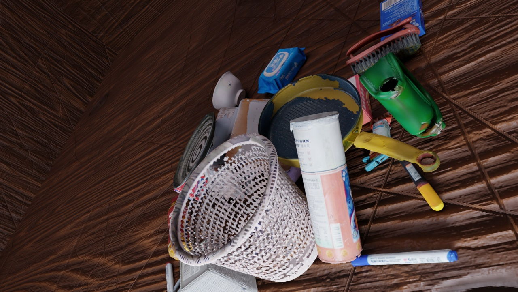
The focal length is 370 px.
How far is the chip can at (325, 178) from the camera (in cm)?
55.1
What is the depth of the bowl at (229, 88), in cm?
110.5
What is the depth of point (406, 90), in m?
0.563
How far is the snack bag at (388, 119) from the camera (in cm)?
64.9
